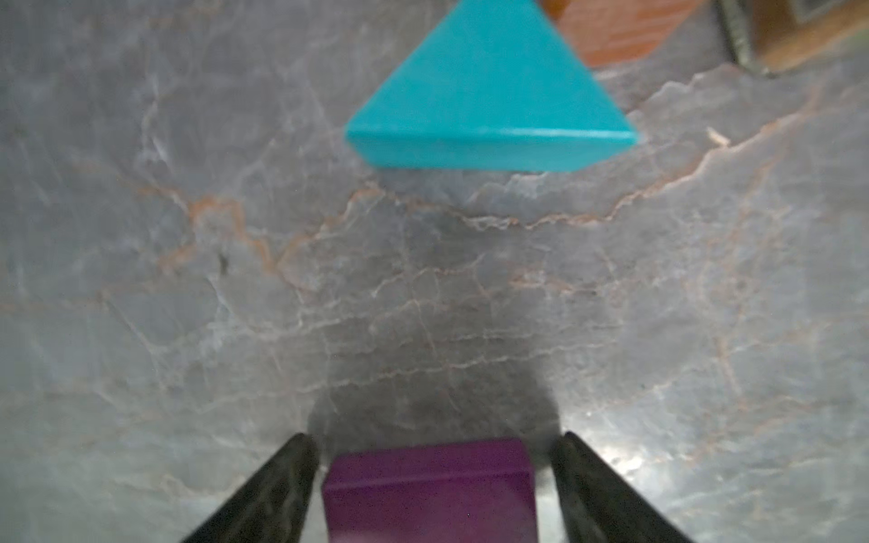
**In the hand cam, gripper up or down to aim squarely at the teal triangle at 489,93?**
To point right at the teal triangle at 489,93, the image-frame shift for the gripper is up.

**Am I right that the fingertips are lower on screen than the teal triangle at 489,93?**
Yes.

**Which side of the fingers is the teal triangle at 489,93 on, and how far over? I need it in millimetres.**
Relative to the jaws, the side-to-side position of the teal triangle at 489,93 is 11 millimetres to the right.

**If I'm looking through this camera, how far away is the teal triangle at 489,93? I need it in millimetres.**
The estimated depth of the teal triangle at 489,93 from the camera is 58 millimetres.

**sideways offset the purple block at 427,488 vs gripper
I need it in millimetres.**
Measured sideways from the fingers, the position of the purple block at 427,488 is 1 millimetre to the left.

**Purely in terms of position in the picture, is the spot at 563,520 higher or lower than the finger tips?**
The spot at 563,520 is lower in the picture.

